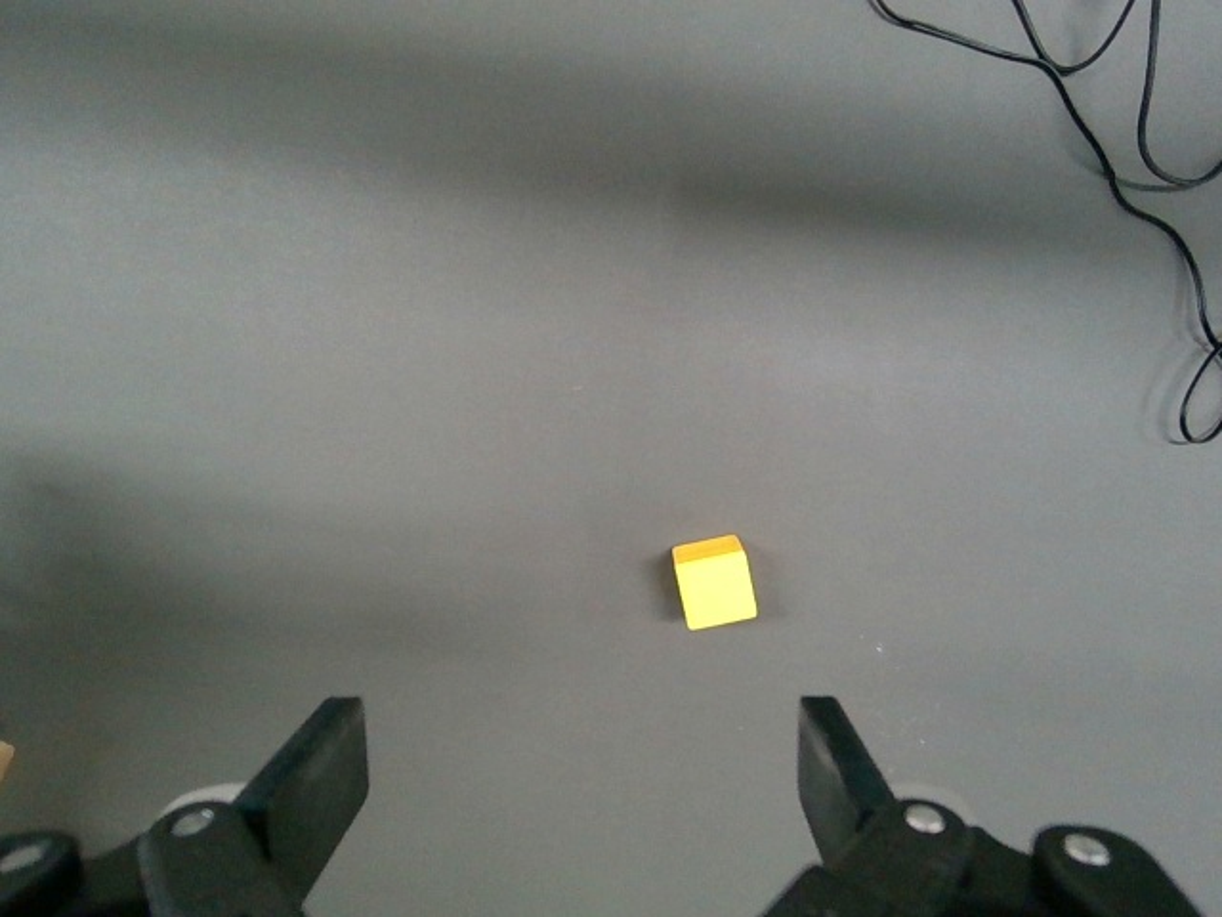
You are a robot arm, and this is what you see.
Question: Could you tell me the width of the yellow block at (x=716, y=585)? (Unit: centimetres)
Answer: I'd say 5.3 cm.

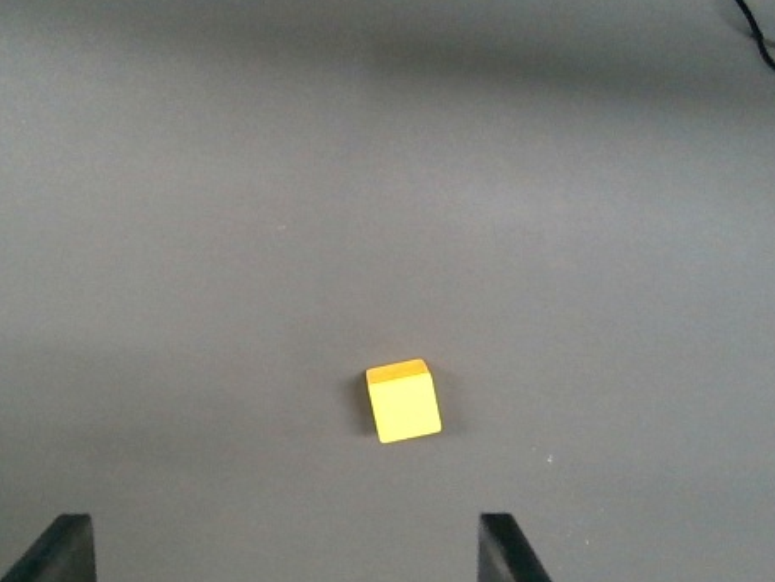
Question: Could you tell me the width of the block at (x=402, y=401)? (Unit: centimetres)
Answer: I'd say 5.3 cm.

